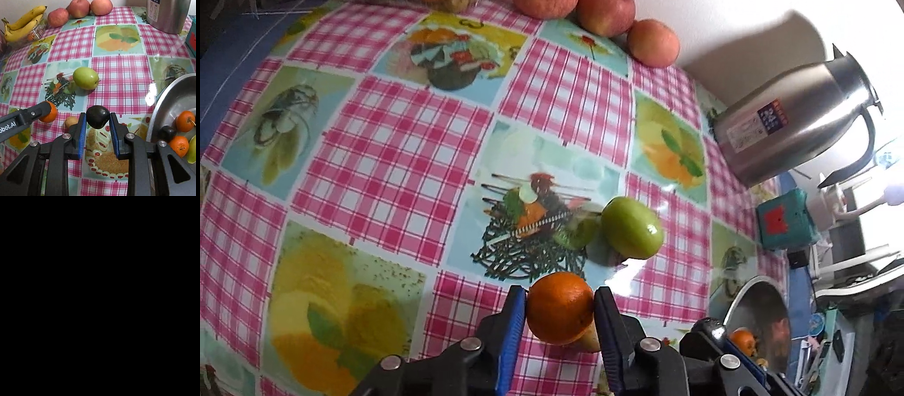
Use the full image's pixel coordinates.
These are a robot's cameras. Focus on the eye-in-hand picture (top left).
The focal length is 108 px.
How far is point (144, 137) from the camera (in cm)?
15.0
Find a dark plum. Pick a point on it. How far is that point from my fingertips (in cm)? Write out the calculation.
Where the fingertips would meet: pixel (97, 117), depth ≈ 12.9 cm
Dark plum: pixel (97, 119), depth ≈ 10.6 cm
Ahead = object depth - fingertip depth = 10.6 - 12.9 = -2.3 cm
Right of the fingertips ≈ 0.0 cm
Down from the fingertips ≈ -0.5 cm
Distance = sqrt(ahead^2 + right^2 + down^2) = sqrt((-2.3)^2 + 0.0^2 + (-0.5)^2) = 2.4 cm
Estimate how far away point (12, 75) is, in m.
0.283
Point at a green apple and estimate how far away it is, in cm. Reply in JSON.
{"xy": [86, 78], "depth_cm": 17.6}
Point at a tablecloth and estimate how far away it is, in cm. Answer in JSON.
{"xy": [120, 80], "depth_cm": 19.7}
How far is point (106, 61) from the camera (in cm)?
22.0
